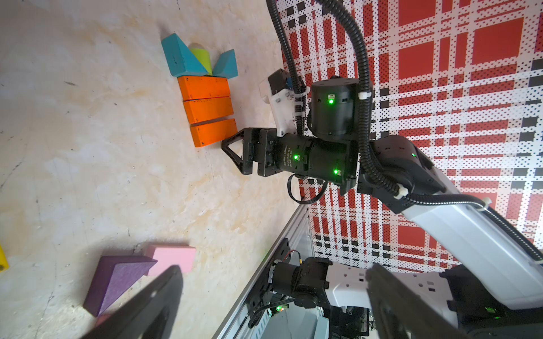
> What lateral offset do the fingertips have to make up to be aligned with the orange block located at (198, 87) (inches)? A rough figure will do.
Maybe 4 in to the left.
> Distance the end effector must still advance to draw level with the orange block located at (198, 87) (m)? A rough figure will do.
0.23 m ahead.
